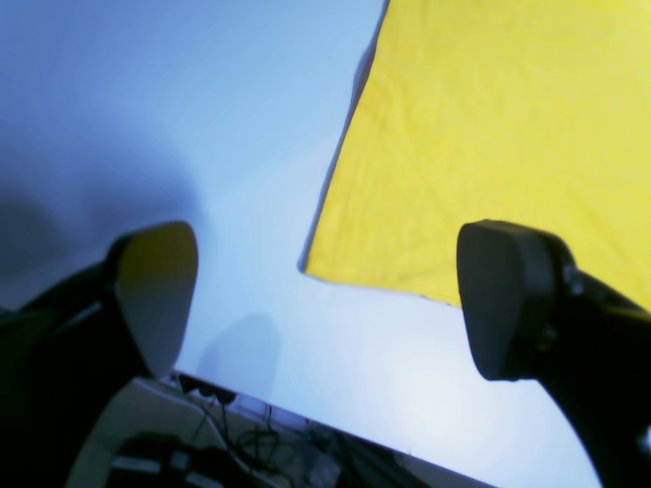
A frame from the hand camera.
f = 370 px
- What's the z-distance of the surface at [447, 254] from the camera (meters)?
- 0.228 meters.
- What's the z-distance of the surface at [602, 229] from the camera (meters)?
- 0.264 meters.
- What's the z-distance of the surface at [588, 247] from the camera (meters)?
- 0.257 meters.
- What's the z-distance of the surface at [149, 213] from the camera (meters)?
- 0.198 meters.
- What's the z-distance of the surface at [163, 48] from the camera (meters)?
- 0.224 meters.
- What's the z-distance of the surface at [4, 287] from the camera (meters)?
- 0.176 meters.
